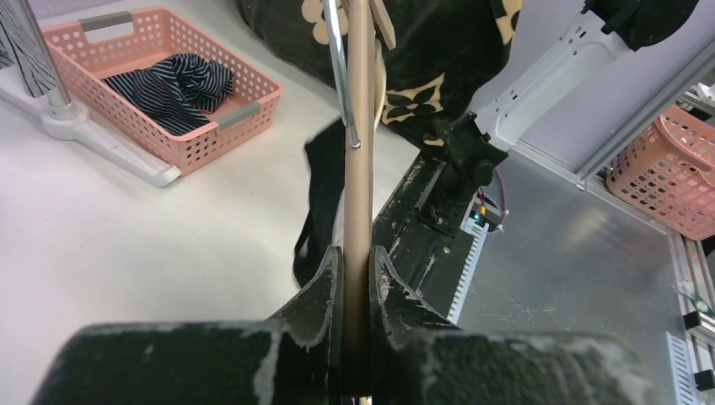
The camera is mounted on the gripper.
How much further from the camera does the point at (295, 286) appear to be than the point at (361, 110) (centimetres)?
31.1

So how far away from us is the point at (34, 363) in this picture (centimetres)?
34.2

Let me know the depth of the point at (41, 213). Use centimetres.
43.2

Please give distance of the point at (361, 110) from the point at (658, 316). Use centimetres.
73.5

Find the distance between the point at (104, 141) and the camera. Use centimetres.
50.3

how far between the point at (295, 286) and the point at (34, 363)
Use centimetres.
26.1

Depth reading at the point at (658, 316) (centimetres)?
62.8

